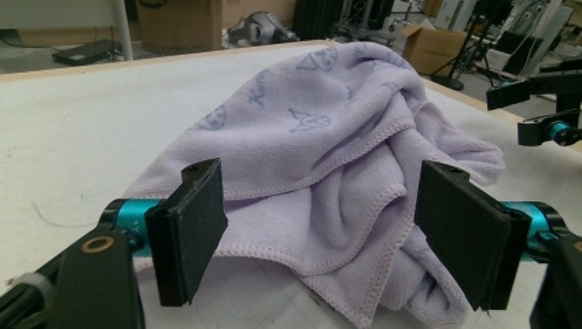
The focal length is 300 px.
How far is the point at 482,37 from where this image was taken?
2.248m

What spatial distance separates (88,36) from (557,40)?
13.170 ft

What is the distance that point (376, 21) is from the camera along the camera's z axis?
3.627m

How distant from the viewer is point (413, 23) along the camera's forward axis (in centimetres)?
265.6

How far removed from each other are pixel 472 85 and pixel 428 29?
0.619m

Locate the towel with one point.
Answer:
(330, 144)

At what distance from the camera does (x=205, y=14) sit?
6.544 feet

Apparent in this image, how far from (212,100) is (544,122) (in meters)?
0.304

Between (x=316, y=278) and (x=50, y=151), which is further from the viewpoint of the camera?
(x=50, y=151)

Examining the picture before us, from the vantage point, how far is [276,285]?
15.8cm

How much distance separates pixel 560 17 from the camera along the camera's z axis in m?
2.654

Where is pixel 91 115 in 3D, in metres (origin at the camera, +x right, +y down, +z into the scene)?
(-0.177, -0.043, 0.262)

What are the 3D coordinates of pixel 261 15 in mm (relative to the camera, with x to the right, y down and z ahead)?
(-239, -1192, 2376)

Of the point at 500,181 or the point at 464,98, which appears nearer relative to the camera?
the point at 500,181

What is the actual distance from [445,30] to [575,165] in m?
2.653

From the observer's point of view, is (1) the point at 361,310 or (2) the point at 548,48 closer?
(1) the point at 361,310

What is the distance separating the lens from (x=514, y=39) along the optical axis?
271.1 centimetres

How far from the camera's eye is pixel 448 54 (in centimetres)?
250.3
